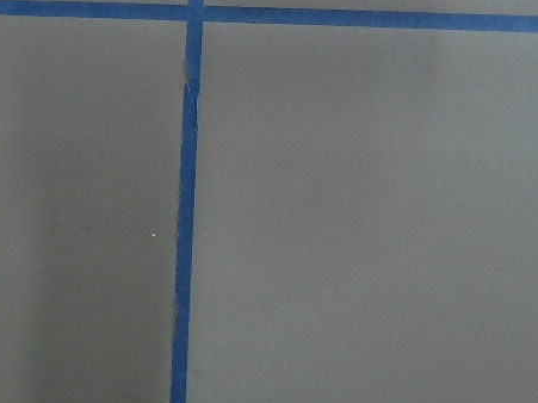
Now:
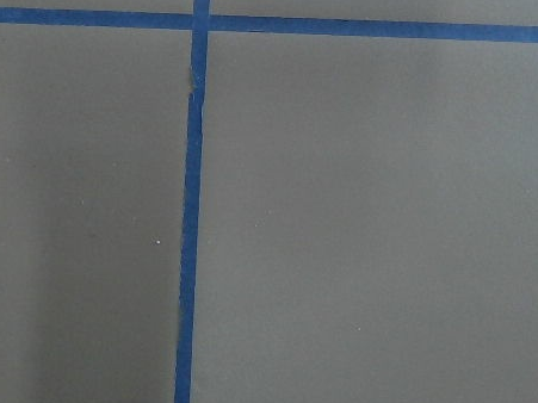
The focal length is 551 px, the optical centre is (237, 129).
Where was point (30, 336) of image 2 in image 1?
[25, 330]
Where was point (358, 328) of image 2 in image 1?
[355, 321]
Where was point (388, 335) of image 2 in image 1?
[385, 328]
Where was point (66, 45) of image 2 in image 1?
[59, 37]
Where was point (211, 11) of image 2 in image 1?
[206, 1]
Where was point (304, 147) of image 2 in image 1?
[300, 139]
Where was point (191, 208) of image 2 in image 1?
[186, 200]
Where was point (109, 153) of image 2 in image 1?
[103, 145]
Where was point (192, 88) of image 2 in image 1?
[187, 80]
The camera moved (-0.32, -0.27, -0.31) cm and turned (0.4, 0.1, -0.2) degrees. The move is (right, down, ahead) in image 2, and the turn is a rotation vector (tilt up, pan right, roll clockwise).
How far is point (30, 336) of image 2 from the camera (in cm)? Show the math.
Same point in image 1: (25, 330)
Lens distortion: small
With the camera's turn undone = (25, 330) rotated by (-0.4, -0.1, 0.2) degrees = (23, 334)
Parallax in x = 23 - 30 = -7 px, too small to triangulate
Depth ≈ 35.2 cm
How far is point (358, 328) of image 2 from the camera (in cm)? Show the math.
Same point in image 1: (355, 321)
Lens distortion: small
With the camera's turn undone = (355, 321) rotated by (-0.4, -0.1, 0.2) degrees = (354, 326)
Parallax in x = 354 - 358 = -4 px, too small to triangulate
Depth ≈ 34.9 cm
